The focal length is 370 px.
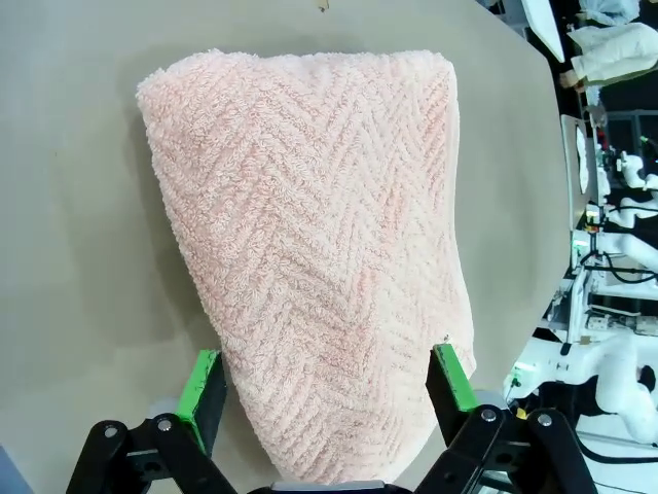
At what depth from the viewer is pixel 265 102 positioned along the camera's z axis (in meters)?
0.14

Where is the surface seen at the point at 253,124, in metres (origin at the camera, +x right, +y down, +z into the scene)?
(-0.029, -0.050, 0.138)

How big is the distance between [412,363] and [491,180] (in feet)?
1.08

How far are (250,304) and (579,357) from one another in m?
0.99

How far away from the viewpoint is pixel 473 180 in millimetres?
395

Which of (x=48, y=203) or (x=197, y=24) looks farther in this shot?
(x=197, y=24)

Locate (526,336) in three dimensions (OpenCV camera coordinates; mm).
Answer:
(372, 156, 614)

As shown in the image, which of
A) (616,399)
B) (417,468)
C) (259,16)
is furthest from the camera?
(616,399)

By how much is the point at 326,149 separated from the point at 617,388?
0.98 meters

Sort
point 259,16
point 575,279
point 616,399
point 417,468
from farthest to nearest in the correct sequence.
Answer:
1. point 575,279
2. point 616,399
3. point 417,468
4. point 259,16

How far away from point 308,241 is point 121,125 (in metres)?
0.10

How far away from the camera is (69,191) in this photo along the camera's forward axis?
129 mm

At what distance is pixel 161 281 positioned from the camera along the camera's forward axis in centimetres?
16.2

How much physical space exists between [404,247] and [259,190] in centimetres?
8.1

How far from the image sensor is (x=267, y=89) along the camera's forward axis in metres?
0.14

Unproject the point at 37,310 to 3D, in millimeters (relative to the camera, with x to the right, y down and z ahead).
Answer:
(-121, 24, 121)

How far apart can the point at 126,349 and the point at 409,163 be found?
16.6 cm

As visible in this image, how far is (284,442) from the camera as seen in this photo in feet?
0.52

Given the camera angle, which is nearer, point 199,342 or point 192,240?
point 192,240

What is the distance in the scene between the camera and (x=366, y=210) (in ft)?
0.56

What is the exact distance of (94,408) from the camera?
0.453 feet

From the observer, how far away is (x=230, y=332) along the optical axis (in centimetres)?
14.9

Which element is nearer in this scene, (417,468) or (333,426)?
(333,426)
